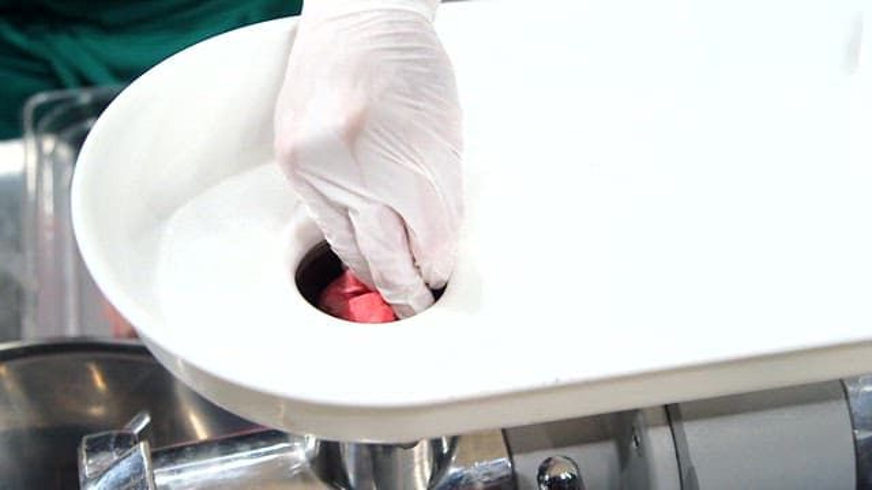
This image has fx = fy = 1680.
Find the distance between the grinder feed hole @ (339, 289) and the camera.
0.825m

